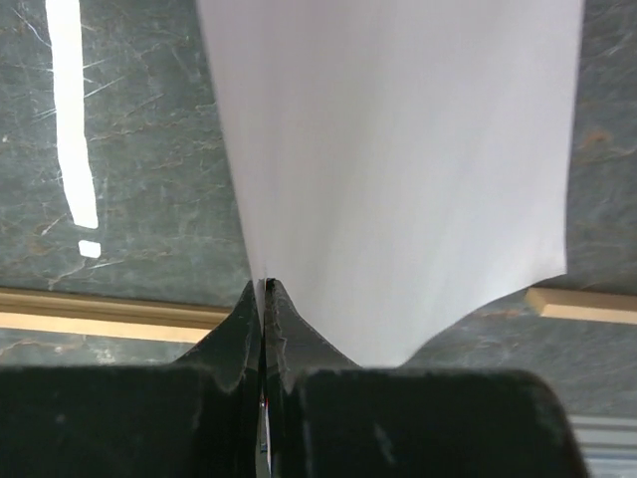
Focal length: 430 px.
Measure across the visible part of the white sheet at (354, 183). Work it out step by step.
Actual size ≈ 23.3 cm
Endpoints: (235, 183), (565, 183)
Apparent size = 565 - 235 = 330 px
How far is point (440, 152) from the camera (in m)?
0.281
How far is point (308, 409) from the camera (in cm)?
3.2
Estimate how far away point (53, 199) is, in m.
0.280
